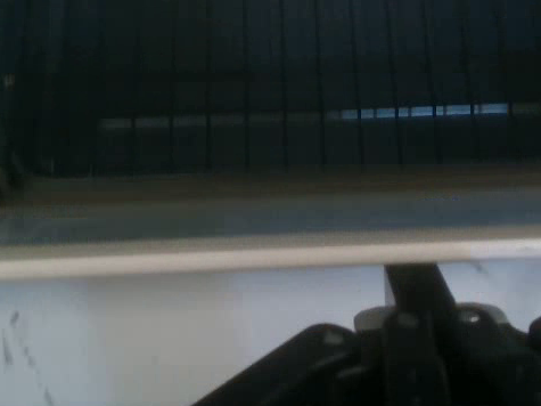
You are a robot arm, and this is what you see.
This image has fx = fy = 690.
Camera distance of the spot at pixel (171, 285)? Give it in m. Tell me briefly.
Answer: The camera is 0.42 metres from the spot at pixel (171, 285).
How much distance separates the camera from the spot at pixel (137, 97)? Give it in m. Tell me briefly.
Answer: Around 0.44 metres.
Please tell me the depth of the spot at pixel (304, 121) as seen from the camera. Give it in m. Tell me briefly.
Answer: It's roughly 0.43 metres from the lens.
What's the depth to the spot at pixel (41, 194)? Give it in m. Tell me briefly.
Answer: Its depth is about 0.42 metres.
Depth to the spot at pixel (439, 53), please. Give it in m. Tell me briefly.
Answer: It's roughly 0.44 metres from the lens.
Estimate how far from the lens the spot at pixel (122, 394) is. Give it in m. Tell me briefly.
Answer: Maybe 0.41 metres.
Estimate the distance from the camera to the spot at pixel (174, 10). Give it in m. Tell me briefly.
Answer: It's roughly 0.46 metres from the lens.
